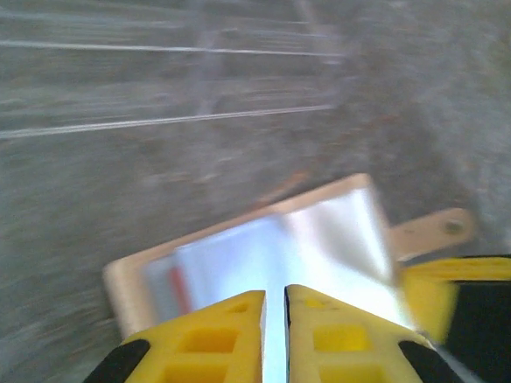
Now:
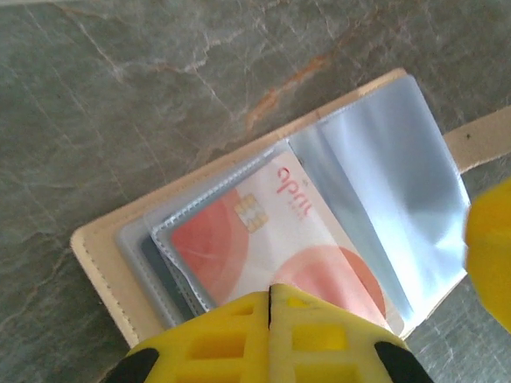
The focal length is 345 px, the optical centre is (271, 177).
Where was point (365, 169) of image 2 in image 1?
[331, 262]
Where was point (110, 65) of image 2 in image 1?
[147, 176]
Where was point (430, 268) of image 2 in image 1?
hidden
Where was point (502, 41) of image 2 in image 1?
[437, 158]
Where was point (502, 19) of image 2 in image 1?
[437, 141]
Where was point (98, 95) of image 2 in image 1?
[136, 199]
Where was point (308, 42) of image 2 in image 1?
[292, 159]
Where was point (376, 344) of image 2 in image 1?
on the gripper
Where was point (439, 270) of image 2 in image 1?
hidden
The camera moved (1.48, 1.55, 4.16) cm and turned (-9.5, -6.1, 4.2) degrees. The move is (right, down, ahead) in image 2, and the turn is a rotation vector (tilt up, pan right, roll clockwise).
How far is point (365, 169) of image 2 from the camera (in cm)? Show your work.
Match in image 1: (331, 262)
Lens distortion: small
Corrected for the turn = (331, 262) rotated by (9.5, 6.1, -4.2) degrees = (372, 199)
Disparity in y = 199 - 169 = 30 px
Pixels from centre = 199 - 177 = 22 px
Depth = (focal length * move down - pixels from centre * move ahead) / disparity = (345 * 1.55 - 22 * 4.16) / 30 = (534.75 - 91.52) / 30 = 443.23 / 30 = 14.8 cm
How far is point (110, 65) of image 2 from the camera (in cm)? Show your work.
Match in image 1: (147, 176)
Lens distortion: small
Corrected for the turn = (147, 176) rotated by (9.5, 6.1, -4.2) degrees = (184, 127)
Disparity in x = 184 - 110 = 74 px
Pixels from centre = 184 - 271 = -87 px
Depth = (focal length * move right - pixels from centre * move ahead) / disparity = (345 * 1.48 - (-87) * 4.16) / 74 = (510.6 - (-361.92)) / 74 = 872.52 / 74 = 11.8 cm
